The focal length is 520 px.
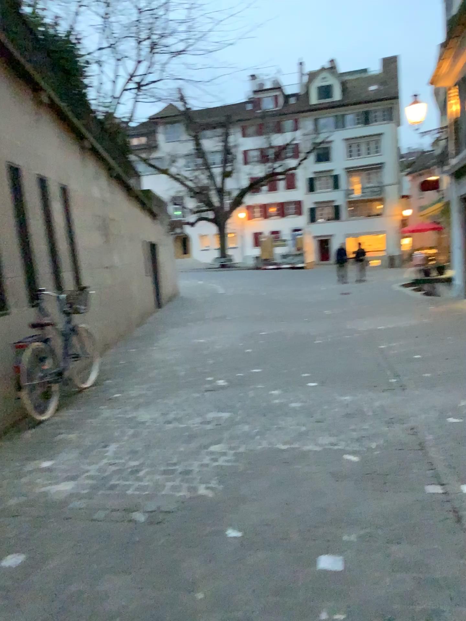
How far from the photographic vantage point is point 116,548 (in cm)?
248

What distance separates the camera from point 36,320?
4820mm

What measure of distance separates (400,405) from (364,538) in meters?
2.23

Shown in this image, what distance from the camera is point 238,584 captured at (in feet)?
7.16

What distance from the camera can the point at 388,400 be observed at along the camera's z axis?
185 inches

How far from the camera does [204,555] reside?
7.88ft

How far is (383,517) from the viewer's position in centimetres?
270

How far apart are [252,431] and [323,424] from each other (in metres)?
0.58

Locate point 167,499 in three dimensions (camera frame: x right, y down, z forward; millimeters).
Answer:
(-371, 1129, 2967)

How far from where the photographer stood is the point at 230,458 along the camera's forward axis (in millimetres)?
3529

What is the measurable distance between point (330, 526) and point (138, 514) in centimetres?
103

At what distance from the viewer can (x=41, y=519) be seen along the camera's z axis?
2.77 m

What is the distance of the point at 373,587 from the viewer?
84.4 inches

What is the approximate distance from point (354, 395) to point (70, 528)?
9.78ft

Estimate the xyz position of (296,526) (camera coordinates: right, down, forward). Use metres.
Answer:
(0.33, 1.13, 2.62)

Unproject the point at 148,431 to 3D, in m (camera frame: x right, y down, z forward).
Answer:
(-0.67, 1.02, 4.11)
